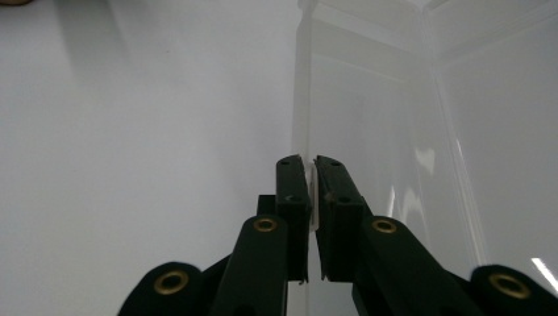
**Estimate the distance that separates the spot at (108,75) and the spot at (390,109). (Unit: cm) Reply in plain English.**
The spot at (108,75) and the spot at (390,109) sit about 19.3cm from each other.

**how far away is the spot at (217,99) from the camera in this shot
(Unit: cm) Reply in plain English.**
The camera sees the spot at (217,99) at a depth of 20.1cm.

**For this image, is the camera closer to the spot at (108,75) or not, when compared with the spot at (67,269)? (yes/no)**
no

**What depth would a depth sensor at the camera report for the spot at (471,163) in cm? Reply in plain English.**
By my estimate, the spot at (471,163) is 11.2cm from the camera.

**Depth of the spot at (390,109) from the viewer in cm? Reply in plain English.**
The distance between the lens and the spot at (390,109) is 13.9cm.

**Which sits further from the lens, the spot at (65,66) or the spot at (395,196)? Reply in plain English.**
Between the spot at (395,196) and the spot at (65,66), the more distant from the lens is the spot at (65,66).

